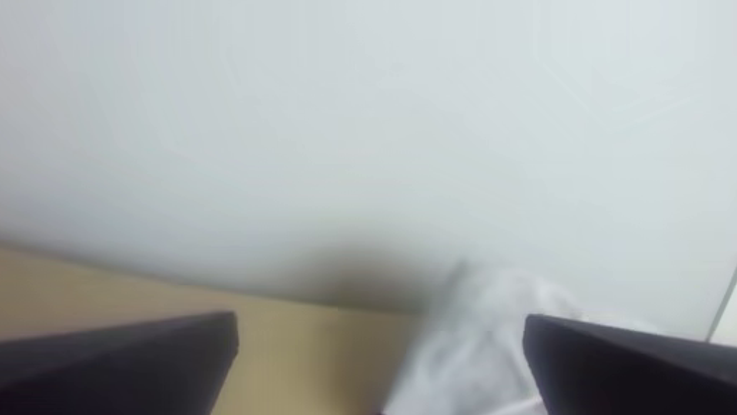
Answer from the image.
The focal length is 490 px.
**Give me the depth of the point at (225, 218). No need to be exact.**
26 inches

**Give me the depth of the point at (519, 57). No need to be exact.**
21 inches

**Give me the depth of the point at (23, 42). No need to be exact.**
23 inches

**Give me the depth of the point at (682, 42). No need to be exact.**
20 inches

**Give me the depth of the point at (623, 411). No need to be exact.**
3 inches

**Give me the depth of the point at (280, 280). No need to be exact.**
28 inches

